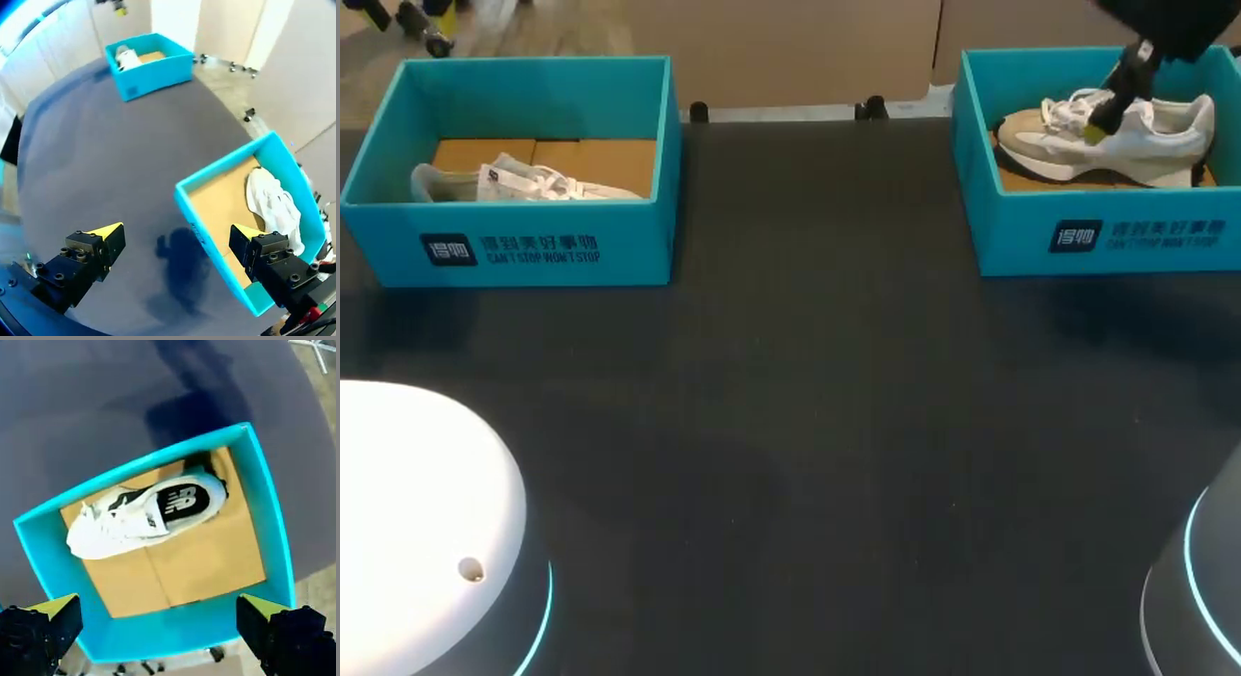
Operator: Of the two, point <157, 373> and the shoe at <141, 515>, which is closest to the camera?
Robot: The shoe at <141, 515>
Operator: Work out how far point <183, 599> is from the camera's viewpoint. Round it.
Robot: 0.43 meters
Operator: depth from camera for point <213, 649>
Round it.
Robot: 1.24 meters
